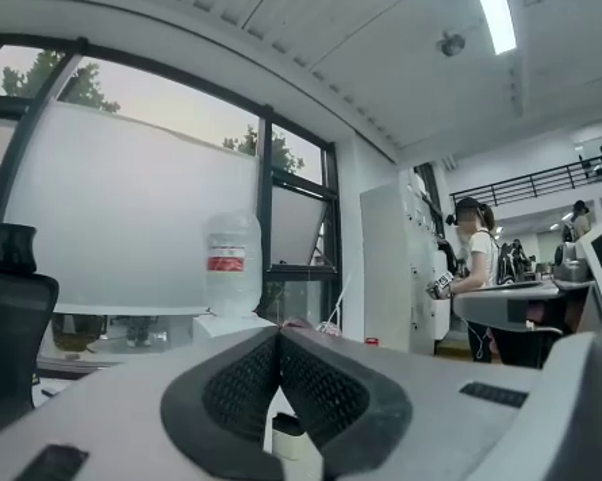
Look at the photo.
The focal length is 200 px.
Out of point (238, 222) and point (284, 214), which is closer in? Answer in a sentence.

That's point (238, 222).

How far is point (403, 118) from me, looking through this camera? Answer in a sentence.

It's about 2.16m away.

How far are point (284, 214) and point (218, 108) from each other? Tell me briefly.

About 1.07m apart.

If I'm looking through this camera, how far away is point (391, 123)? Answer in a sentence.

The camera is 2.26m from point (391, 123).

